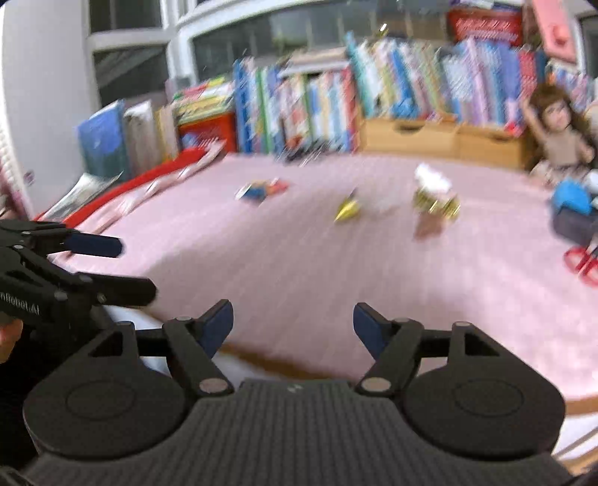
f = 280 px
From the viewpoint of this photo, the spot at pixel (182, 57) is 923 mm away.
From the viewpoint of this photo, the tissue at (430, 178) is 421 mm away.
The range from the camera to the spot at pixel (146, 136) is 705 mm.
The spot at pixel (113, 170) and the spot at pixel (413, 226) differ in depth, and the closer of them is the spot at pixel (413, 226).
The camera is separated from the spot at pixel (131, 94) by 805 mm.
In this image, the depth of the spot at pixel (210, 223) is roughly 414 mm.
